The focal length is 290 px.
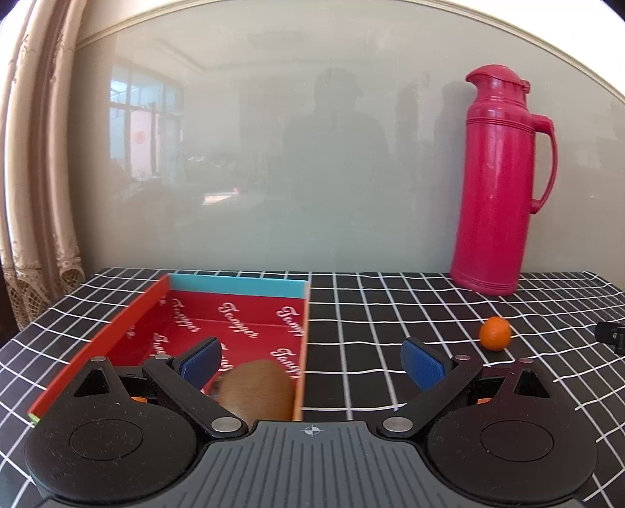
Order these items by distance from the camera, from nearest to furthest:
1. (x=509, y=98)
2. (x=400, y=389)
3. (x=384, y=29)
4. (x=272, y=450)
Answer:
(x=272, y=450), (x=400, y=389), (x=509, y=98), (x=384, y=29)

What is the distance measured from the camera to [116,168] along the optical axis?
1.530ft

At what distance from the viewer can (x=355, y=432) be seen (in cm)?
5.9

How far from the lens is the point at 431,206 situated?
488 mm

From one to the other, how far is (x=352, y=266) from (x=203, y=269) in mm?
281

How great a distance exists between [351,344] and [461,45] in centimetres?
56.4

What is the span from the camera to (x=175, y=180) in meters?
0.479

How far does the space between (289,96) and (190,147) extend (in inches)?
7.75

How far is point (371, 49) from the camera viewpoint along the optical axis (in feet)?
1.297

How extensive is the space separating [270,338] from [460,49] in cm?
59.2

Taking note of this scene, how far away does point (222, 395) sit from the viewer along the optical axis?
6.16 inches

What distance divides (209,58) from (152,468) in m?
0.575

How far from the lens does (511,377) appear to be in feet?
0.241

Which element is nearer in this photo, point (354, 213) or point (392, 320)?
point (392, 320)

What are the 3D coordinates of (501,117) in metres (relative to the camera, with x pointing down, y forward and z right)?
(-0.231, 0.328, 0.286)

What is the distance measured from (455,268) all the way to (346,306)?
0.738ft

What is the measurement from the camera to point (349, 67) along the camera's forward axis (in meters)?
0.409

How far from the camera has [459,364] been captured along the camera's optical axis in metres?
0.088

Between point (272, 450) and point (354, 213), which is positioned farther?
point (354, 213)

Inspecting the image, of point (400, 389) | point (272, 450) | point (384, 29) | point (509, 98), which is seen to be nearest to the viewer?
point (272, 450)

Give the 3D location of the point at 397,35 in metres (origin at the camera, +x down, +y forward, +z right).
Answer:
(-0.419, 0.381, 0.151)

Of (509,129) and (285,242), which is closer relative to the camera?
(509,129)

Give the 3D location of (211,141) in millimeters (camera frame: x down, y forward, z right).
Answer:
(-225, 457, -177)
